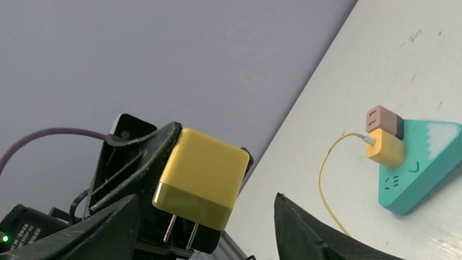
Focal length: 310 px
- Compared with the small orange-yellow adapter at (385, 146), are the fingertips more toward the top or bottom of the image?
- Bottom
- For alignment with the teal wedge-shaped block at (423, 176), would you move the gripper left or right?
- Right
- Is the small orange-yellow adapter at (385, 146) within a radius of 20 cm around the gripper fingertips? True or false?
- False
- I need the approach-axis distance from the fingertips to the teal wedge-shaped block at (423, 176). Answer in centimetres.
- ~15.6 cm
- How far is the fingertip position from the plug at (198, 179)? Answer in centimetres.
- ~1.4 cm
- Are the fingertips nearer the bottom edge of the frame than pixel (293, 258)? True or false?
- False
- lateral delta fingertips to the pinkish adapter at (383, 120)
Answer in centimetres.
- 23.7 cm to the right
